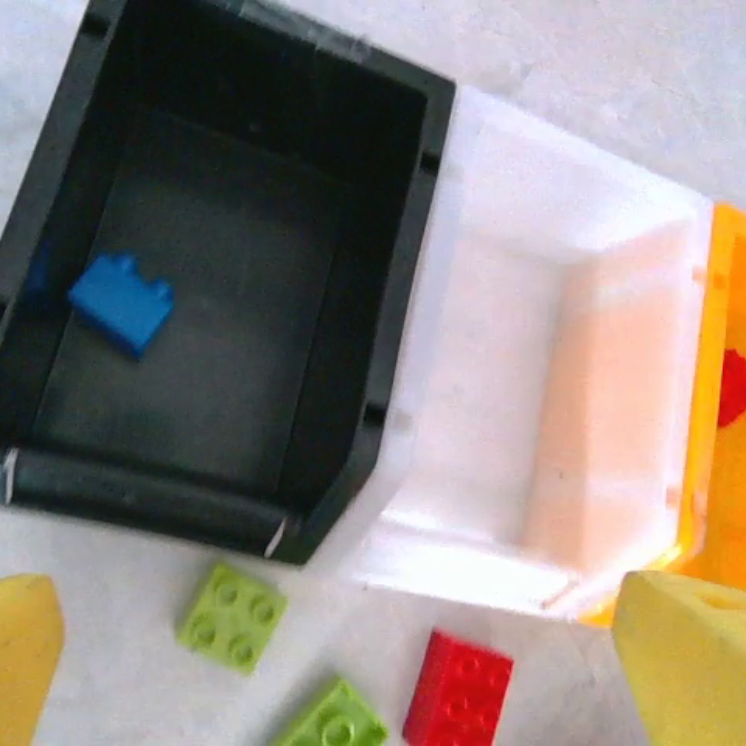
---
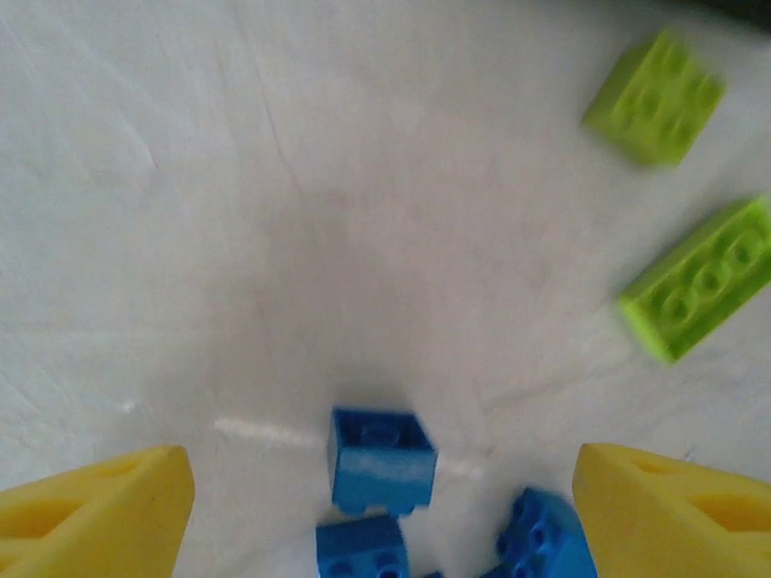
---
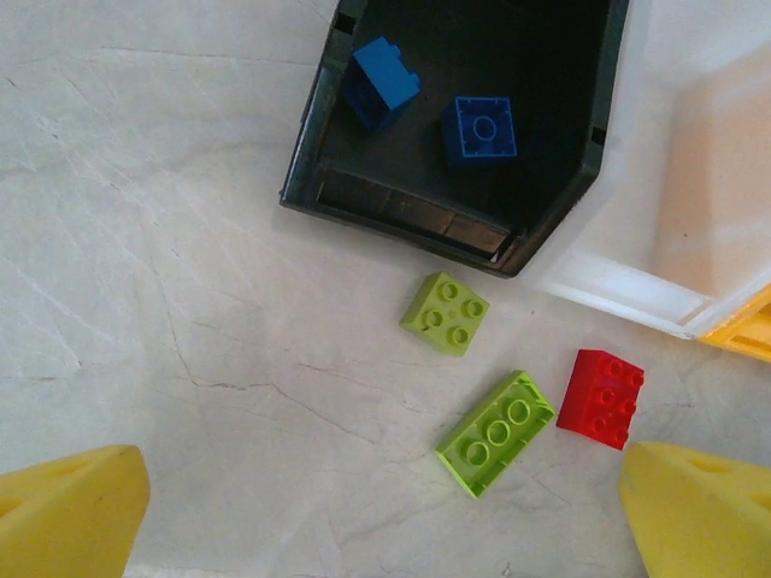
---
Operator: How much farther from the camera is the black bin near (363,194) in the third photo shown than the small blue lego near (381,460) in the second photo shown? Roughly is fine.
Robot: 56 mm.
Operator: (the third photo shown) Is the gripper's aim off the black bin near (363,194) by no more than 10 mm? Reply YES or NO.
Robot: NO.
